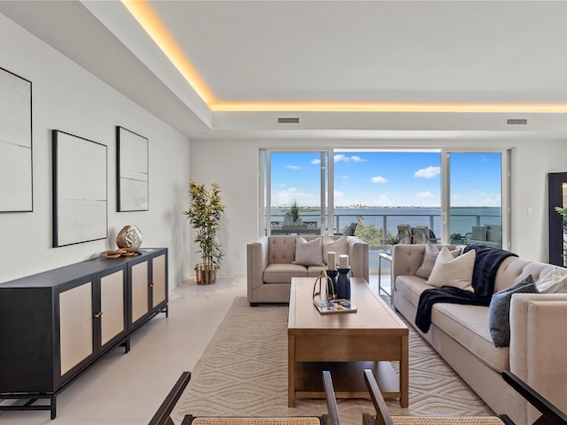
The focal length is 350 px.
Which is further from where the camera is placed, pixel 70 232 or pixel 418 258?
pixel 418 258

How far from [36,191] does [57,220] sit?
27 cm

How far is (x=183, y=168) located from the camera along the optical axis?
19.4 ft

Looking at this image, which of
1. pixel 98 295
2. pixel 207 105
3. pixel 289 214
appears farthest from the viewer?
pixel 289 214

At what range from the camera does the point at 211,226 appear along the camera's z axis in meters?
5.62

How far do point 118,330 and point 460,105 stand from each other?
5.26m

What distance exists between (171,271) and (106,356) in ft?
8.27

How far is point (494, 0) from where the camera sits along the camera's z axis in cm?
254

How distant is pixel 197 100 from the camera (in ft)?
15.2

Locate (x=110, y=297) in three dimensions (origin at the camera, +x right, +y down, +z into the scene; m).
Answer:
(-1.33, 0.65, 2.75)

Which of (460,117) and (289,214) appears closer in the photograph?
(460,117)

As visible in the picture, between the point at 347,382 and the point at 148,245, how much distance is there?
10.4 ft

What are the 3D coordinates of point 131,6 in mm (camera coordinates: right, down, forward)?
(-1154, -1565, 2704)

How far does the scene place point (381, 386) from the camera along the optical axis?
2244 mm

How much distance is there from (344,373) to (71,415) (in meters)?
1.72

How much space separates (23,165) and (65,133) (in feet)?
1.72

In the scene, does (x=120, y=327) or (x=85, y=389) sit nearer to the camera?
(x=85, y=389)

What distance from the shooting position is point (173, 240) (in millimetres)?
5464

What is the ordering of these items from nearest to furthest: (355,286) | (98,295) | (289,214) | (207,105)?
(98,295)
(355,286)
(207,105)
(289,214)

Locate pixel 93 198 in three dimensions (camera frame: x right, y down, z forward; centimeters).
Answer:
(-173, -13, 326)

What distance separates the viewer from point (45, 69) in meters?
2.65

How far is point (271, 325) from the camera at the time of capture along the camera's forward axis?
3654mm

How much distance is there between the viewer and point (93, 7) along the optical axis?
2.21m
